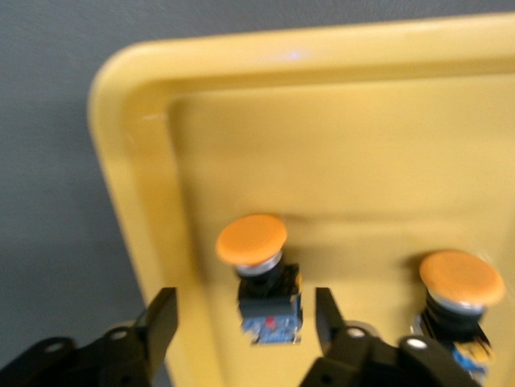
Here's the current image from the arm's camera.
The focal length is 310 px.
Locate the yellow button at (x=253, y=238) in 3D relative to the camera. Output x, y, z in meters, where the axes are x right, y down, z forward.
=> (-0.004, 0.024, 0.171)
